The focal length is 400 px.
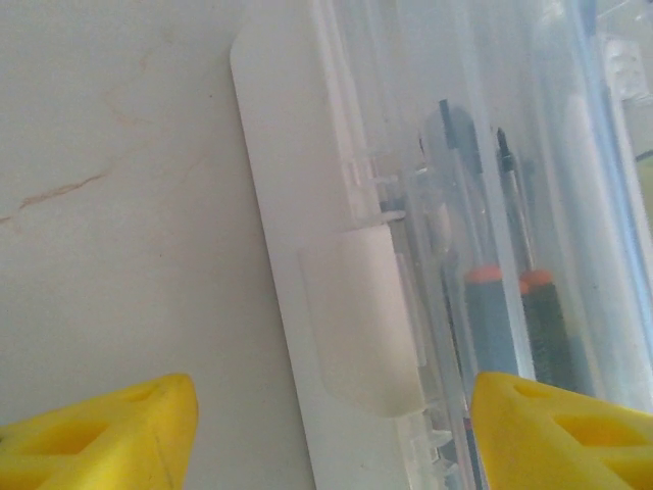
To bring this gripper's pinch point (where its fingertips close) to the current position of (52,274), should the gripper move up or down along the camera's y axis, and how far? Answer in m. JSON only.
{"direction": "up", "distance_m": 0.025}

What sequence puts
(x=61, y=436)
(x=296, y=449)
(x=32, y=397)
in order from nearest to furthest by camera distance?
(x=61, y=436)
(x=32, y=397)
(x=296, y=449)

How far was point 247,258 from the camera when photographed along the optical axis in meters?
0.17

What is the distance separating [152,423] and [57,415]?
17 mm

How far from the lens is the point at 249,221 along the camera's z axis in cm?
17.1

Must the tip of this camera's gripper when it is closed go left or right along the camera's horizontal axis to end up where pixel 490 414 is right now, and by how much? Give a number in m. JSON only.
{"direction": "right", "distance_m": 0.033}

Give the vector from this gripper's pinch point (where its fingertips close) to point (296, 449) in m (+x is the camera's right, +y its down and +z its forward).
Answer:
(-0.015, 0.052, 0.076)

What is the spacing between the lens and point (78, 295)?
0.13 meters

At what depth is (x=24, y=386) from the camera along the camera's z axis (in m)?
0.12

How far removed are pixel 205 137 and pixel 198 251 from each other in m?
0.05

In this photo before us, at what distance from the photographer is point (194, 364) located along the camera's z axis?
0.487 ft

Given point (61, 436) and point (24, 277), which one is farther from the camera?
point (24, 277)

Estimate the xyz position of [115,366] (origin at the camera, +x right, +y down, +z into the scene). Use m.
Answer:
(-0.070, 0.041, 0.133)

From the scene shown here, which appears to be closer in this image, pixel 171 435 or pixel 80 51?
pixel 171 435

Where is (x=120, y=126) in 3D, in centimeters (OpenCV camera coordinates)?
(-7.5, -4.3, 14.5)

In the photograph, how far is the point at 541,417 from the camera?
0.07 meters

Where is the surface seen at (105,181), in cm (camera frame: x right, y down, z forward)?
(-7.7, -2.2, 13.9)

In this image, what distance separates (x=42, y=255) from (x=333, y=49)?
0.11 meters

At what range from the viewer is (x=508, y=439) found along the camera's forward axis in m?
0.08

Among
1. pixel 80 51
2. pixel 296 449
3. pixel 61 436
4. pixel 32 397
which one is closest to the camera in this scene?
pixel 61 436

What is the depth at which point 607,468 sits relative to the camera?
0.06 metres

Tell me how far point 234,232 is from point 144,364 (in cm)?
6.0

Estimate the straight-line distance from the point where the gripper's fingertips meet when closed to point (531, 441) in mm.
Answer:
42

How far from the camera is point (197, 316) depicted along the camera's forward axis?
152 millimetres

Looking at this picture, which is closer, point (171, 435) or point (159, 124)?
point (171, 435)

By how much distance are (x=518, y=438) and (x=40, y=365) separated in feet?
0.43
